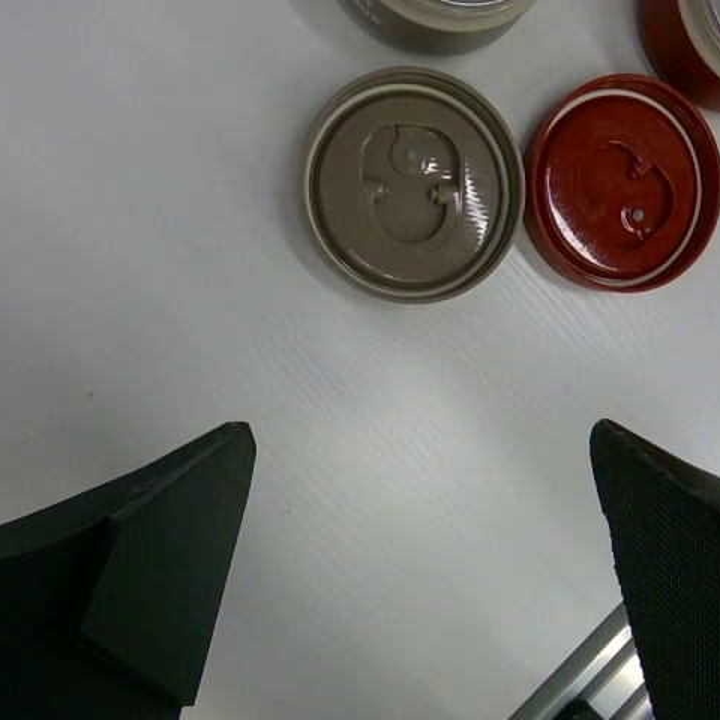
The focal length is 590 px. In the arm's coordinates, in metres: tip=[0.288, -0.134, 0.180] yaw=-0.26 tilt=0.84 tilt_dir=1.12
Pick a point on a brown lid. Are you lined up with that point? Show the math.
Brown lid: pixel (413, 183)
Going straight down, the gripper lands at: (356, 382)
Gap right in the picture ≈ 0.029 m
Gap up in the picture ≈ 0.103 m
Picture right, in the arm's axes = (cos(yaw), sin(yaw)) = (cos(-0.26), sin(-0.26)) = (0.966, -0.257)
Picture up, in the arm's axes = (-sin(yaw), cos(yaw)) = (0.257, 0.966)
Move = gap right × picture right + gap up × picture up = 0.029 × (0.966, -0.257) + 0.103 × (0.257, 0.966) = (0.054, 0.092) m
New position = tip + move = (0.288, -0.134) + (0.054, 0.092) = (0.342, -0.042) m
Length of the move = √(0.054² + 0.092²) = 0.107 m
Lined up (within 0.02 m)? 0.107 ≥ 0.02, so no
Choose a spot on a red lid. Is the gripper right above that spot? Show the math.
Red lid: pixel (623, 180)
Going straight down, the gripper lands at: (356, 382)
Gap right in the picture ≈ 0.150 m
Gap up in the picture ≈ 0.111 m
Picture right, in the arm's axes = (cos(yaw), sin(yaw)) = (cos(-0.26), sin(-0.26)) = (0.966, -0.257)
Picture up, in the arm's axes = (-sin(yaw), cos(yaw)) = (0.257, 0.966)
Move = gap right × picture right + gap up × picture up = 0.150 × (0.966, -0.257) + 0.111 × (0.257, 0.966) = (0.173, 0.069) m
New position = tip + move = (0.288, -0.134) + (0.173, 0.069) = (0.461, -0.065) m
Length of the move = √(0.173² + 0.069²) = 0.186 m
Lined up (within 0.02 m)? 0.186 ≥ 0.02, so no
